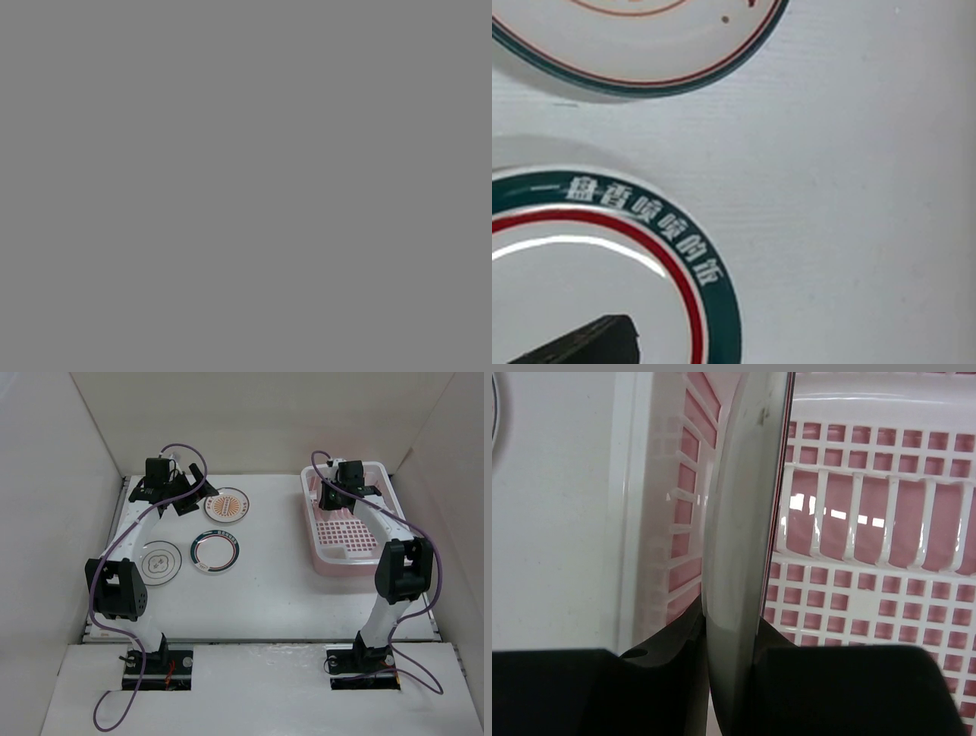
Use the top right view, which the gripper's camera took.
Seen from the camera, the point at <625, 115> lies at a depth of 34 cm.
From where the picture was taken, the point at <962, 78> is about 46 cm away.
In this image, the depth of the green plate @ <522, 286> is roughly 32 cm.
The distance between the lens and the point at <589, 99> is 33 cm.
The nearer to the camera, of the point at <827, 122> and the point at <656, 0>, is the point at <656, 0>.
Along the camera's viewing axis, the point at <789, 224> is 39 cm out.
